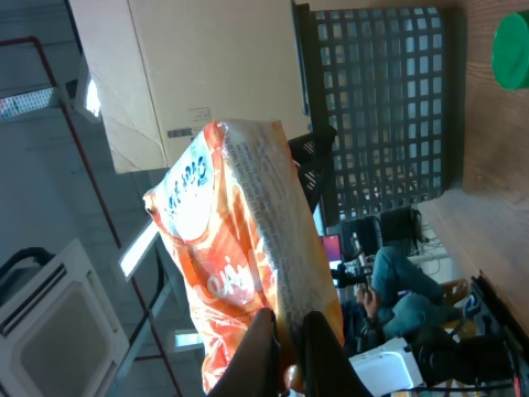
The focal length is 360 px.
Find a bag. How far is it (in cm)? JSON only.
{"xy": [227, 207], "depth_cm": 8.5}
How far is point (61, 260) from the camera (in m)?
2.152
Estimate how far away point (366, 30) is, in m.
0.558
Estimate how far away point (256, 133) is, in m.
0.095
